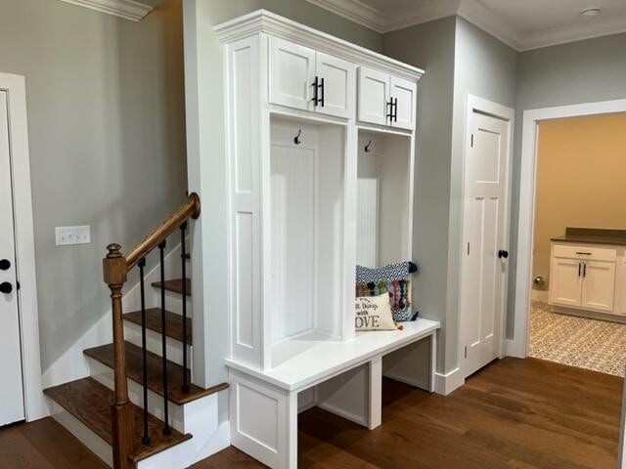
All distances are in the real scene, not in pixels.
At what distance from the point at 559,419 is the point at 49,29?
12.9 feet

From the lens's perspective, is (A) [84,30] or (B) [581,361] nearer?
(A) [84,30]

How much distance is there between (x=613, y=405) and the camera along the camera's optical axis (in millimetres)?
3133

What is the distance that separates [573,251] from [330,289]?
3837 millimetres

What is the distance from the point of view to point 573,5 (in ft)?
10.4

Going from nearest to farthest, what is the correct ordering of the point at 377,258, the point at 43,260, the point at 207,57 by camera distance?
the point at 207,57 < the point at 43,260 < the point at 377,258

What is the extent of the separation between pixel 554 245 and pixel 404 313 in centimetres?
315

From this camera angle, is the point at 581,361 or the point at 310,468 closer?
the point at 310,468

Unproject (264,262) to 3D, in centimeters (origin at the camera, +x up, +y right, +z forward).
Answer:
(-14, -24, 231)

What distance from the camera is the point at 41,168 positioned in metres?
2.78

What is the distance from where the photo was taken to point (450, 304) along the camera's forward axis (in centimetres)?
326

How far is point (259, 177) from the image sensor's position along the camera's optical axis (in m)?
2.29

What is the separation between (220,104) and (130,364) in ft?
5.26

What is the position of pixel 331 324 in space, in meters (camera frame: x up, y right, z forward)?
(-0.56, 0.11, 2.88)

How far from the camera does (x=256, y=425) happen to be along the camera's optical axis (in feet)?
7.97

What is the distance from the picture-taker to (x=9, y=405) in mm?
2727

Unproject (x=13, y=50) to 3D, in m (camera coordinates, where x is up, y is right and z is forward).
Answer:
(1.04, -1.69, 2.63)

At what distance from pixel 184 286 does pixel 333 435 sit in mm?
1246

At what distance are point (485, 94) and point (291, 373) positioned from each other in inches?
98.6

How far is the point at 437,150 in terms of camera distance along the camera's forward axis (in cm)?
321

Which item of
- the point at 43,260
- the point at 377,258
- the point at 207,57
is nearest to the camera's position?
the point at 207,57

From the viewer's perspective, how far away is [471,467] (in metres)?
2.42
